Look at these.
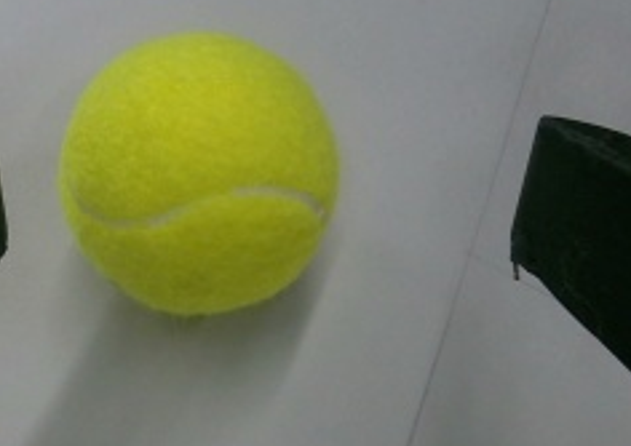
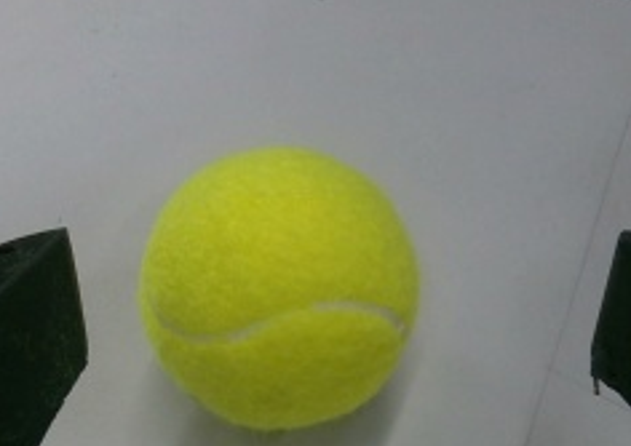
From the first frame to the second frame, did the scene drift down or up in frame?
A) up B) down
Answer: B) down
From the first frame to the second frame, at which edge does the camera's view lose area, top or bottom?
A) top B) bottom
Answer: B) bottom
